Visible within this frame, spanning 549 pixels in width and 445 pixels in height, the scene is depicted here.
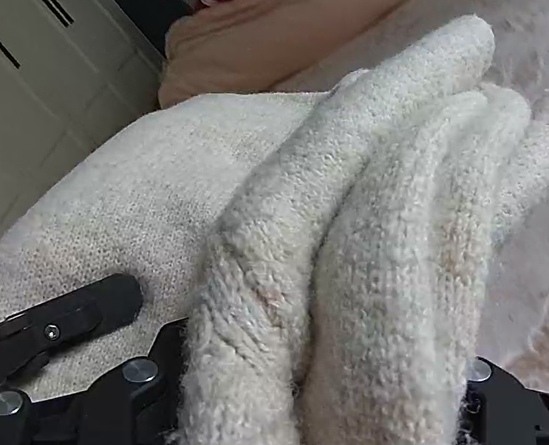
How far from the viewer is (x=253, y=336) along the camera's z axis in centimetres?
8.0

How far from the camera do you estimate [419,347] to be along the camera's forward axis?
2.71 inches

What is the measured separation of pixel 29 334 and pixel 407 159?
0.12 metres

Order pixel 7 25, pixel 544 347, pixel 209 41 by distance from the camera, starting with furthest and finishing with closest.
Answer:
pixel 7 25 → pixel 209 41 → pixel 544 347

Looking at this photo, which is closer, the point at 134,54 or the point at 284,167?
the point at 284,167

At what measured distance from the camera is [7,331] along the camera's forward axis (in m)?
0.12

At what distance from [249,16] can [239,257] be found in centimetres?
129.9

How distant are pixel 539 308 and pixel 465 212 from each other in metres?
0.32

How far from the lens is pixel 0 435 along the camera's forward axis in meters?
0.06

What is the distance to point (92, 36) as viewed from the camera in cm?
200.1

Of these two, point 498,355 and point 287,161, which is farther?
point 498,355

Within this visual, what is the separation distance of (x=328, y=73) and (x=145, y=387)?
1.01 m

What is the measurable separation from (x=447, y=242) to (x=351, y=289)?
0.02 meters

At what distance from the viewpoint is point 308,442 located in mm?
75

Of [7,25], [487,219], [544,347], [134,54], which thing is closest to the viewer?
[487,219]

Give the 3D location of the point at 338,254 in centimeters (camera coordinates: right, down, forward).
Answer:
(1.2, 0.6, 8.4)

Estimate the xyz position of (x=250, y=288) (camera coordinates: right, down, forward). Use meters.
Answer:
(-0.004, 0.012, 0.084)

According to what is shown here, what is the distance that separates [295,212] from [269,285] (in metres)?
0.02

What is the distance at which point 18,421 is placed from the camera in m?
0.07

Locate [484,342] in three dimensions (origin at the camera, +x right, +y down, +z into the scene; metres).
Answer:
(0.173, 0.104, 0.346)

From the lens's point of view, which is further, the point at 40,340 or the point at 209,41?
the point at 209,41

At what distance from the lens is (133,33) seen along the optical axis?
2.27 metres

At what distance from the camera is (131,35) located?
225.1 cm
